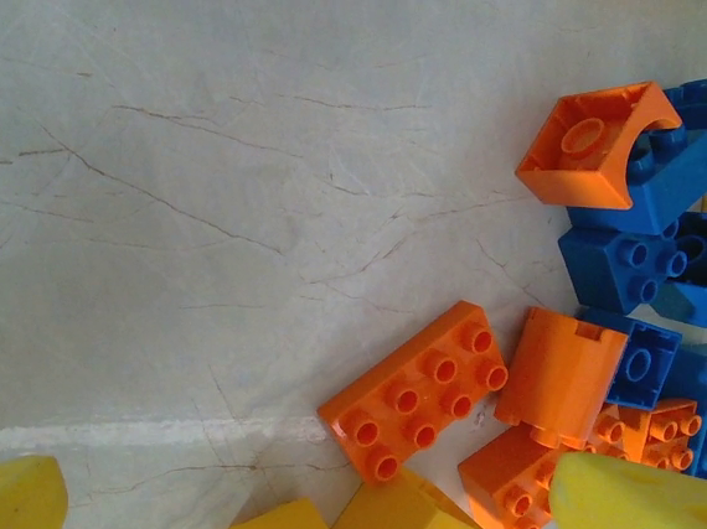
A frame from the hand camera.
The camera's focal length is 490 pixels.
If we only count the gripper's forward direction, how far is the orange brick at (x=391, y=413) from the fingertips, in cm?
5.5 cm
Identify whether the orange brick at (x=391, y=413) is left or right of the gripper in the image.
right
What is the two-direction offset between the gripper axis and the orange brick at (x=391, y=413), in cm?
2.7 cm to the right / 2.9 cm down
